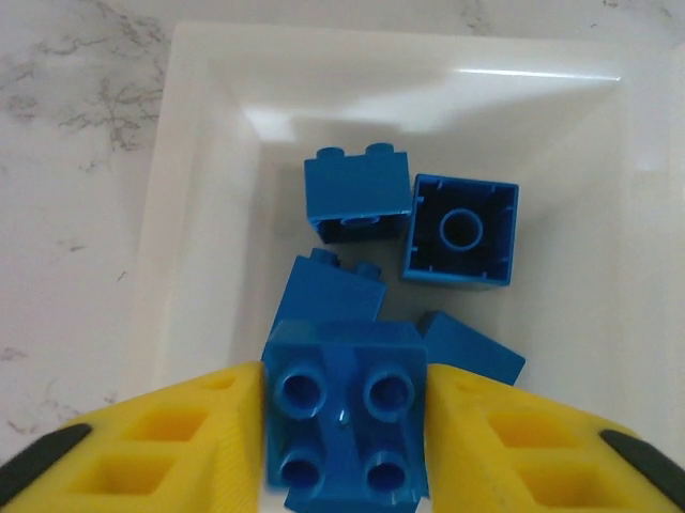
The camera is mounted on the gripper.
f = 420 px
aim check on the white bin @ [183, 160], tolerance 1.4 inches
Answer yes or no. No.
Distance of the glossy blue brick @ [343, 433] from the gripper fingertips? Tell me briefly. About 0.6 inches straight-line.
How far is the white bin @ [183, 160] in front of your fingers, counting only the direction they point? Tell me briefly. 1.2 inches forward.
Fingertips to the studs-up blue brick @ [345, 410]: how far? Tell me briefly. The fingertips are 0.6 inches from the studs-up blue brick @ [345, 410].
